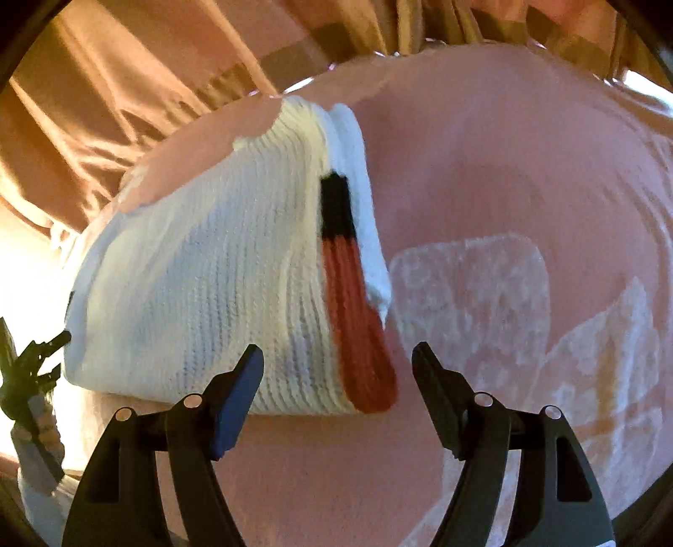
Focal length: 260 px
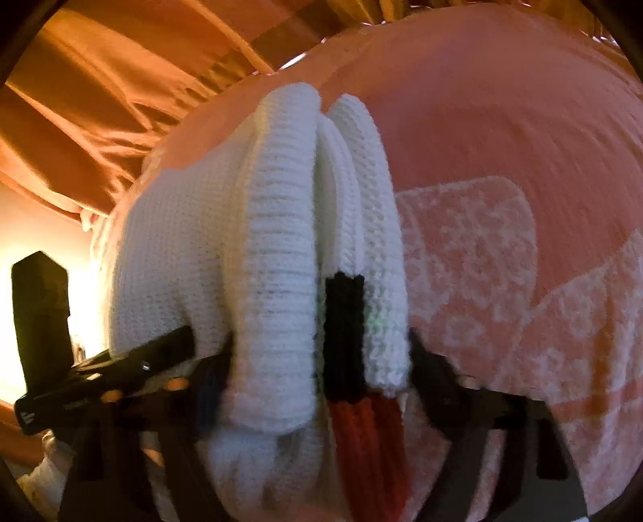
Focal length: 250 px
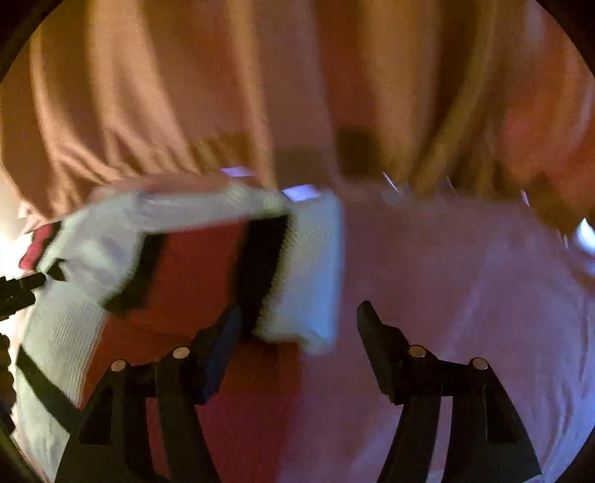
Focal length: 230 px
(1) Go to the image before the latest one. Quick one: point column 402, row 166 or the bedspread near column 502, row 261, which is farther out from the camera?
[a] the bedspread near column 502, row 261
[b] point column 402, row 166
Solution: b
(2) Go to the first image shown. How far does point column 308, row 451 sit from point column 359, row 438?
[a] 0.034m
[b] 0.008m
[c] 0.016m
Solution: a
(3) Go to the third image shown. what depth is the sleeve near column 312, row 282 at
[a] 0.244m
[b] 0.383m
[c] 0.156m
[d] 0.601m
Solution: a
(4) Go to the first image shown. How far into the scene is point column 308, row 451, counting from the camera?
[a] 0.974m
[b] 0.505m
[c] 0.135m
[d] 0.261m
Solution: c
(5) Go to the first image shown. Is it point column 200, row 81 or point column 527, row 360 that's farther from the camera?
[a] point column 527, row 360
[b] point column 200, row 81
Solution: b
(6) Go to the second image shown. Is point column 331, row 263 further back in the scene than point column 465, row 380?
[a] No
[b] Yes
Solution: b
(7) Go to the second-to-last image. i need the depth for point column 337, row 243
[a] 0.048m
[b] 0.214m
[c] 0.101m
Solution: c
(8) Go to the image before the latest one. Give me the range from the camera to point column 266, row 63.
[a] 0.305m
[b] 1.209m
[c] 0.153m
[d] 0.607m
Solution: a
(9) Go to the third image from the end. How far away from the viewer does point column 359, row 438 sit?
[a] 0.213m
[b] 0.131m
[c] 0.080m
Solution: b
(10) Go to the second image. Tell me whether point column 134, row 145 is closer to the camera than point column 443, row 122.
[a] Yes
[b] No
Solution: b
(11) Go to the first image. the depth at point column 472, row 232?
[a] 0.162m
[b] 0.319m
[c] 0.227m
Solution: a
